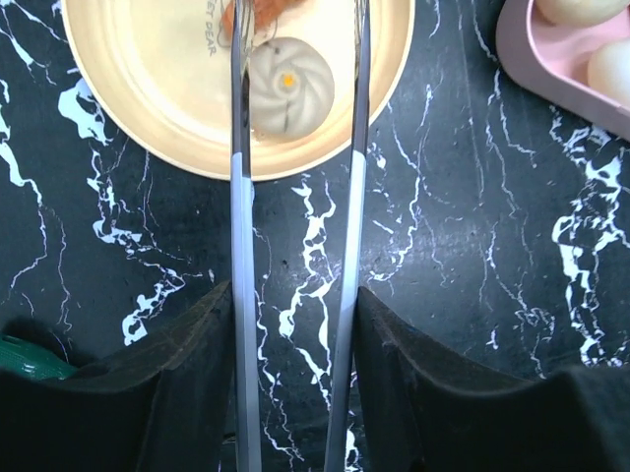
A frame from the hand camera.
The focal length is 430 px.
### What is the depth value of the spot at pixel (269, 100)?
Approximately 24.3 cm.

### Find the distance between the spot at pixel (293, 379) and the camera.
Approximately 31.2 cm.

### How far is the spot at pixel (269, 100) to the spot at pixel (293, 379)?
Approximately 19.6 cm.

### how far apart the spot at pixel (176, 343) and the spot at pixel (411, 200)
Approximately 23.8 cm.

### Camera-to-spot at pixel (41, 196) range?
Approximately 26.6 cm.

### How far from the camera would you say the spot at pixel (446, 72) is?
Approximately 28.9 cm.

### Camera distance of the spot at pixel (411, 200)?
Approximately 30.1 cm.

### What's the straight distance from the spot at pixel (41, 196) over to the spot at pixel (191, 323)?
Approximately 22.4 cm.

